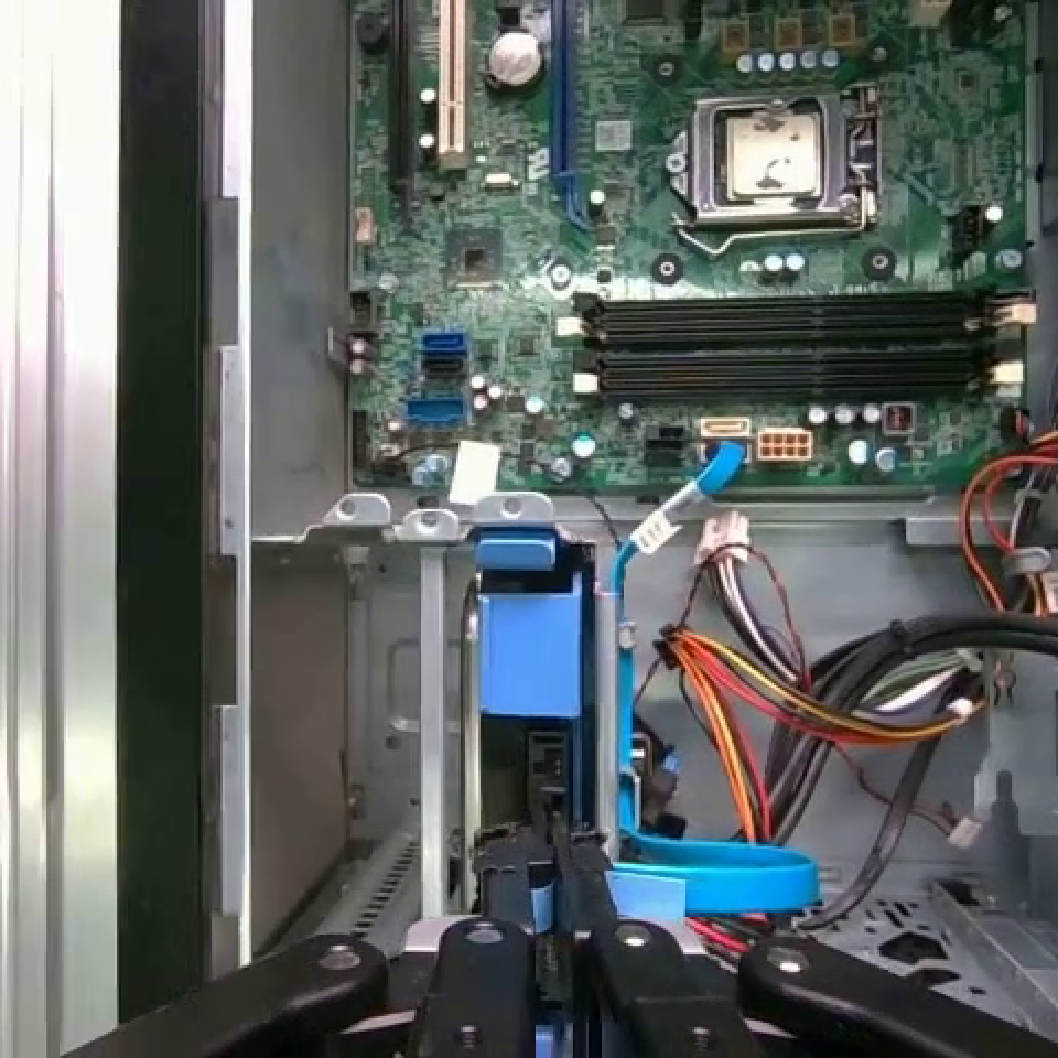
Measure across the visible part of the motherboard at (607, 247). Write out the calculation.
Physical size ~ 24.7 cm
Endpoints: (351, 247), (1026, 247)
Size in the image = 1026 - 351 = 675 px
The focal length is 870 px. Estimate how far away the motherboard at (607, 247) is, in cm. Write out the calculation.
Distance from the camera = focal length * physical size / size in the image = 870 * 24.7 / 675 = 31.8 cm
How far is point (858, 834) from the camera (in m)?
0.322
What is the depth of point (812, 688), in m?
0.283
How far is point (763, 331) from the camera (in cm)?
31.3
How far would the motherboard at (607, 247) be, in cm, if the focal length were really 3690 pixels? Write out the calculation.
Distance from the camera = focal length * physical size / size in the image = 3690 * 24.7 / 675 = 135.0 cm
